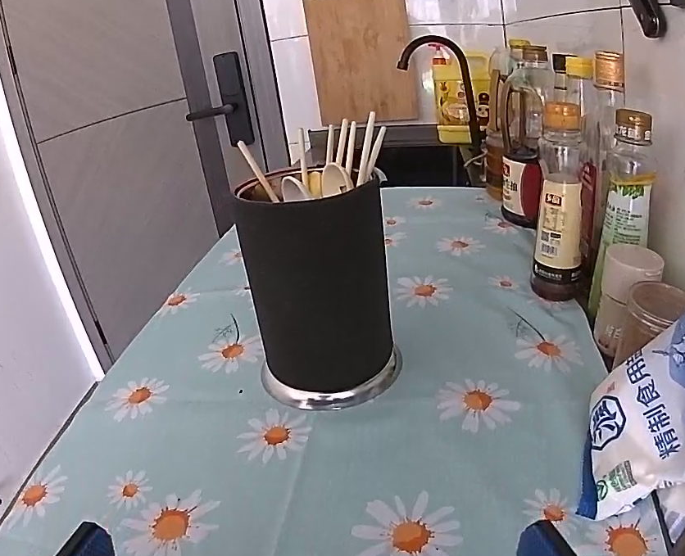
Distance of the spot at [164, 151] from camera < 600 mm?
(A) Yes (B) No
(B) No
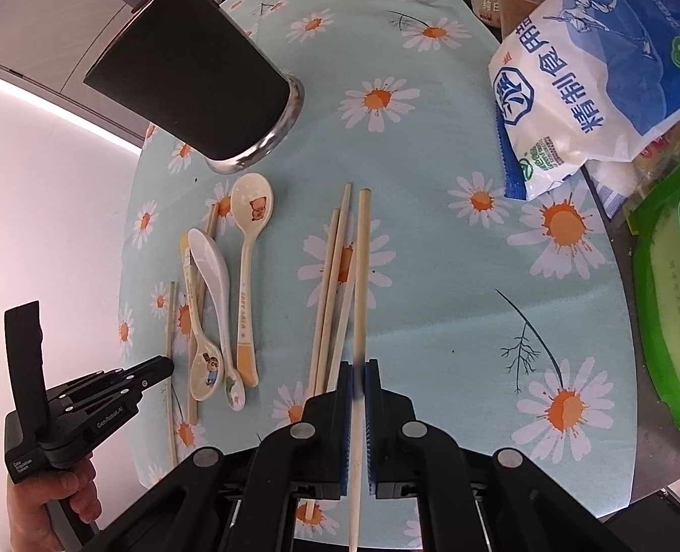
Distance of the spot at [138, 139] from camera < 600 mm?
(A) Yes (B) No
(B) No
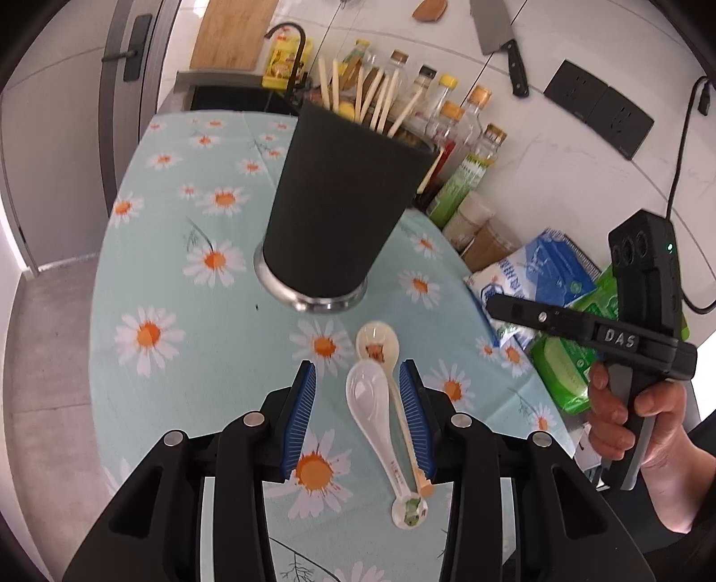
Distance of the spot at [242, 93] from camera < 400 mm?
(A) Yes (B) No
(B) No
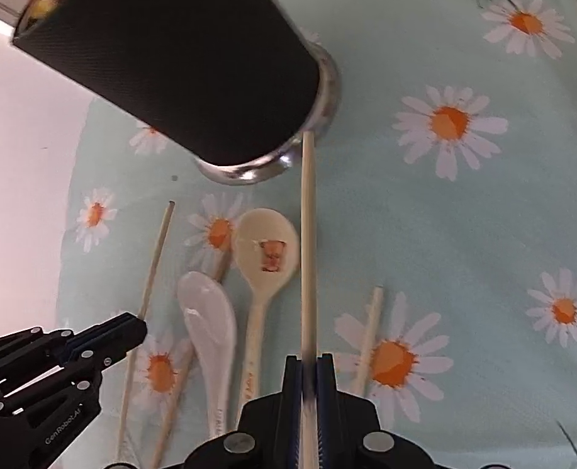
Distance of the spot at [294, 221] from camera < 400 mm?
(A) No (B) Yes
(B) Yes
